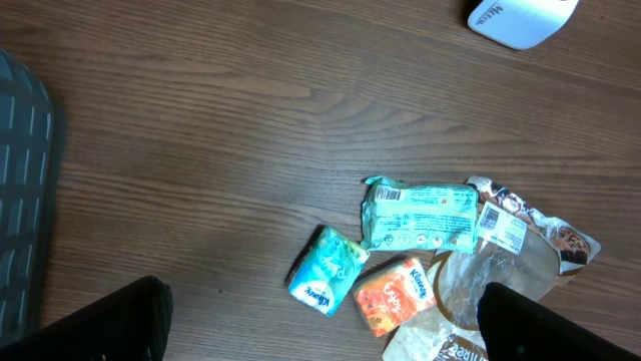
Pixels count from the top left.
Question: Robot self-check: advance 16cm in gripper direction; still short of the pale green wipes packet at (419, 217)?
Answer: yep

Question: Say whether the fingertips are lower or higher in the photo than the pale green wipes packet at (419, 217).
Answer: lower

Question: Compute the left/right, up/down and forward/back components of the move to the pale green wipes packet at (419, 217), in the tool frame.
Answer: 0.099m to the right / 0.106m down / 0.211m forward

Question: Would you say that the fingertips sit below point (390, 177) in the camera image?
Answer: yep

